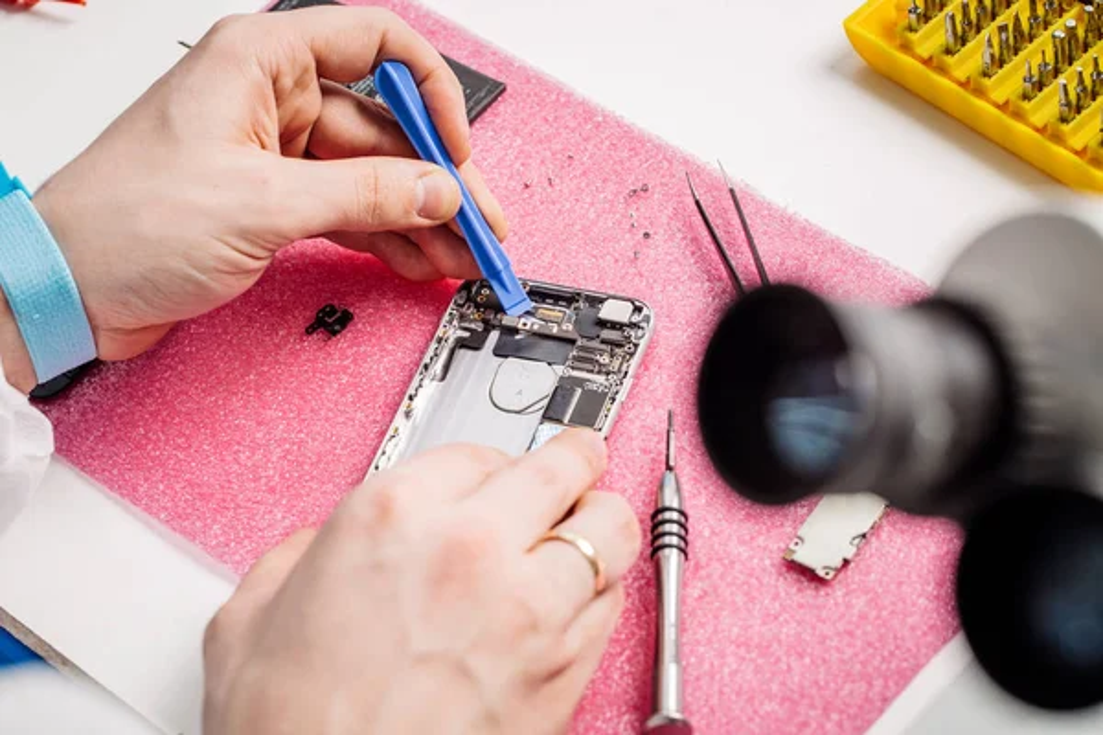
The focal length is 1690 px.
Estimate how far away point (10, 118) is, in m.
0.59
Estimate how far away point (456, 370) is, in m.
0.51
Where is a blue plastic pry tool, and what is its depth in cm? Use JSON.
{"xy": [438, 155], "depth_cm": 51.9}
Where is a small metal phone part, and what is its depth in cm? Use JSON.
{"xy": [835, 531], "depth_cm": 47.0}
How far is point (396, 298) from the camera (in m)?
0.53
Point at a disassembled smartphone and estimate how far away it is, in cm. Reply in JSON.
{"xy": [521, 370], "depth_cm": 50.3}
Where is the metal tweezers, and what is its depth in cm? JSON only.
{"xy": [721, 243], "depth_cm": 52.5}
